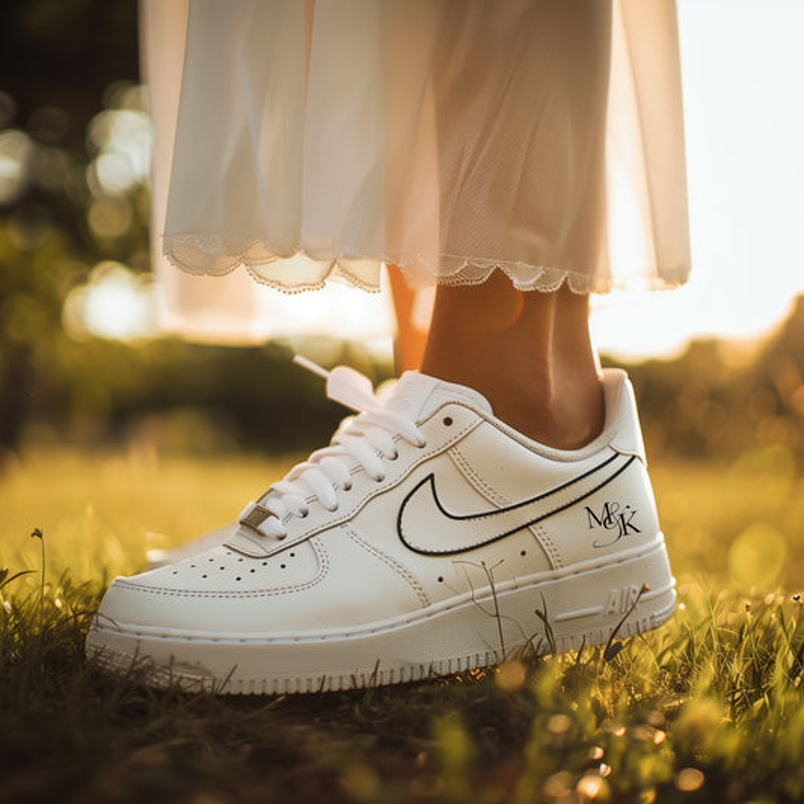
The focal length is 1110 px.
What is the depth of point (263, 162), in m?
0.527
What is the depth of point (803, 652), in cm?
54.7
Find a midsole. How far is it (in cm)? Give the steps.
Location: (504, 593)
Opposite edges: (97, 629), (672, 579)
Size in pixels = √((672 − 97)² + (629 − 579)²) = 577 px
Actual size ≈ 28.0 cm
Depth = focal length × actual size / size in pixels = 1110 × 28.0 / 577 = 53.9 cm
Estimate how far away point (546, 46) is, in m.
0.528
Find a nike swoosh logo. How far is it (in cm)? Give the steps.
Location: (494, 522)
Opposite edges: (400, 534), (635, 459)
Size in pixels = √((635 − 400)² + (534 − 459)²) = 247 px
Actual size ≈ 11.8 cm
Depth = focal length × actual size / size in pixels = 1110 × 11.8 / 247 = 53.0 cm
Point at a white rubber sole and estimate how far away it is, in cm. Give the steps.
Location: (408, 638)
Opposite edges: (100, 665), (675, 598)
Size in pixels = √((675 − 100)² + (665 − 598)²) = 579 px
Actual size ≈ 26.8 cm
Depth = focal length × actual size / size in pixels = 1110 × 26.8 / 579 = 51.4 cm
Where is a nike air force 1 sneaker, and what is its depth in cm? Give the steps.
Location: (405, 554)
Opposite edges: (88, 635), (649, 495)
Size in pixels = √((649 − 88)² + (635 − 495)²) = 578 px
Actual size ≈ 27.5 cm
Depth = focal length × actual size / size in pixels = 1110 × 27.5 / 578 = 52.8 cm
